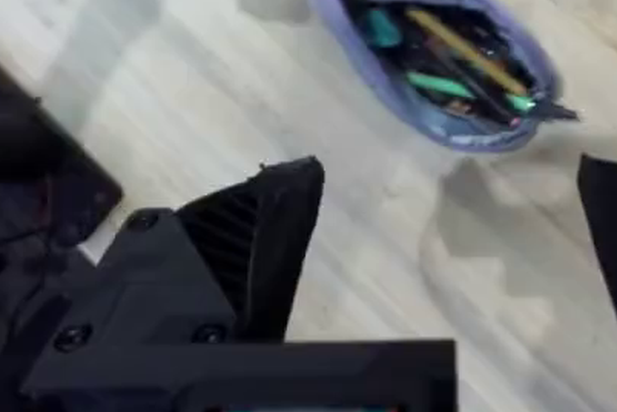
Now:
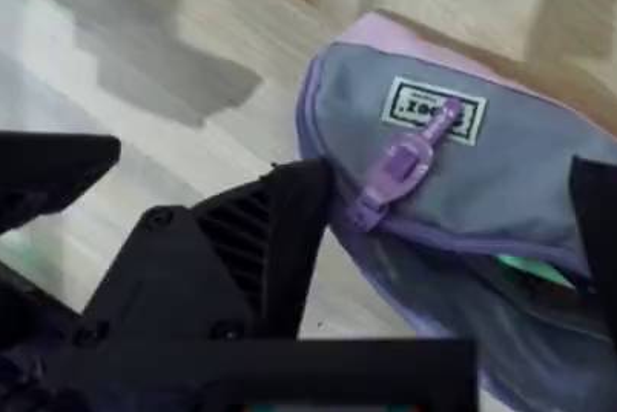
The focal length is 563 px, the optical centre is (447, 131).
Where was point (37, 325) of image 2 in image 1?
[59, 162]
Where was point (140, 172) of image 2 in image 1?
[181, 42]
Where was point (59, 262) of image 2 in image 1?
[94, 113]
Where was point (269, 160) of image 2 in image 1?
[271, 34]
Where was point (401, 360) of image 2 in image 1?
on the gripper
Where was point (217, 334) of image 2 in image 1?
on the gripper
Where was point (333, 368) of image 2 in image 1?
on the gripper
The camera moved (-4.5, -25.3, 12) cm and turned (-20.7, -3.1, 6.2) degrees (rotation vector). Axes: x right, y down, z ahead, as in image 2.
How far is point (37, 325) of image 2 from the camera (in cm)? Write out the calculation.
Match in image 1: (59, 162)
Lens distortion: small
Without the rotation = (59, 162) rotated by (20.7, 3.1, -6.2) degrees = (85, -3)
Shift in y = -3 - 325 = -328 px
Pixels from centre = -3 - 131 = -134 px
Depth = (focal length · move down - pixels from centre · move ahead) / shift = (563 · (-25.3) - (-134) · 12) / (-328) = (-14243.9 - (-1608)) / (-328) = -12635.9 / (-328) = 38.5 cm
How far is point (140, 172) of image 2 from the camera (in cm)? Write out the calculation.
Match in image 1: (181, 42)
Lens distortion: small
Without the rotation = (181, 42) rotated by (20.7, 3.1, -6.2) degrees = (167, -151)
Shift in y = -151 - 172 = -323 px
Pixels from centre = -151 - 131 = -282 px
Depth = (focal length · move down - pixels from centre · move ahead) / shift = (563 · (-25.3) - (-282) · 12) / (-323) = (-14243.9 - (-3384)) / (-323) = -10859.9 / (-323) = 33.6 cm
